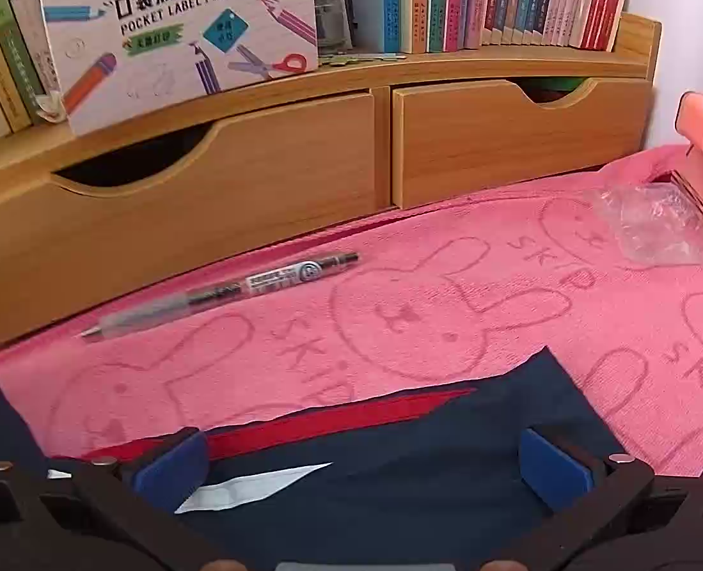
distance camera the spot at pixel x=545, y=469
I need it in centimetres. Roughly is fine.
11 cm
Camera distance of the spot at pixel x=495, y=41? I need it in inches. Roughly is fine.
12 in
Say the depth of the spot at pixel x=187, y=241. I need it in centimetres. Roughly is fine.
23 cm
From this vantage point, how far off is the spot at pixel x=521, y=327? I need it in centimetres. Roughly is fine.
20 cm
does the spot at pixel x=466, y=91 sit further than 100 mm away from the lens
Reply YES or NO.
YES
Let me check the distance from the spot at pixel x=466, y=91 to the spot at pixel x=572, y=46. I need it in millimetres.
149 mm
